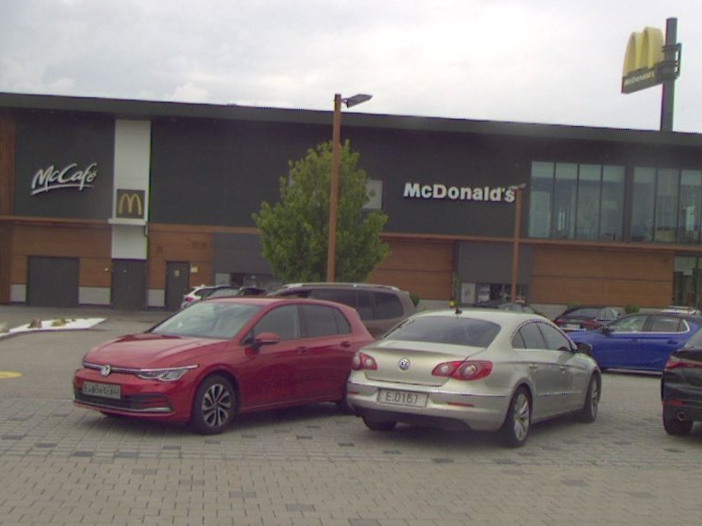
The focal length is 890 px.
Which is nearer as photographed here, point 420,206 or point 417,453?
point 417,453

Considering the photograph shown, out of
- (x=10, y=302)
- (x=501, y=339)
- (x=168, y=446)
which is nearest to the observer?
(x=168, y=446)

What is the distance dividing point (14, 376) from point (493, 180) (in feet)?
109

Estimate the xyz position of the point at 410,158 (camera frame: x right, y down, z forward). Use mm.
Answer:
(2793, -4818, 43626)

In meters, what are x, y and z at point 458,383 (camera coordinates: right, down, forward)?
(1.04, 1.13, 8.81)

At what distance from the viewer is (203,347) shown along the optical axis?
30.5ft

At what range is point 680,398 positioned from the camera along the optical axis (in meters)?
10.1

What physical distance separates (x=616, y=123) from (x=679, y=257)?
7547 mm

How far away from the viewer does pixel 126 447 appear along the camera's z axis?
813 cm

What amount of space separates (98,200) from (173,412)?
34.0 meters

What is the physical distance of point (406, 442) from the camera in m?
9.16

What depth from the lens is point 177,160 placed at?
41761mm

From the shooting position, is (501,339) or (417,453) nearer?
(417,453)

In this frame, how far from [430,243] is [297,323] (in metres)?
33.4

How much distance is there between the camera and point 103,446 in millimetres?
8216

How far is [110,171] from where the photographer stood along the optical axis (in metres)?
41.3

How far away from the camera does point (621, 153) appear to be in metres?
45.3

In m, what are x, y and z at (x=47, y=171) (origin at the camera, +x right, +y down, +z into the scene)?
(-13.99, -4.05, 40.55)

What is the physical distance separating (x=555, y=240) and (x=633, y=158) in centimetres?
550

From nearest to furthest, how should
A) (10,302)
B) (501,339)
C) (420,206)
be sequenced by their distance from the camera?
1. (501,339)
2. (10,302)
3. (420,206)

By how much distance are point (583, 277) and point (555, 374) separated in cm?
3597

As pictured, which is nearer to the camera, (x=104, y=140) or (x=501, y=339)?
(x=501, y=339)

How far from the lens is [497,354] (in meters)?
9.13
